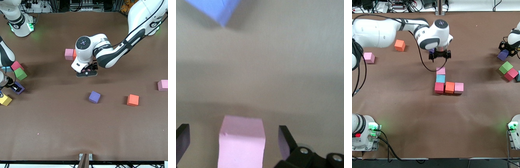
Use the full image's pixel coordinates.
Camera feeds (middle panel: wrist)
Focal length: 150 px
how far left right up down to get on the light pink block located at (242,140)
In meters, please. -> right: 0.008; down: 0.027
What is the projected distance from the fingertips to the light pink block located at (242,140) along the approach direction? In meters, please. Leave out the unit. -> 0.033
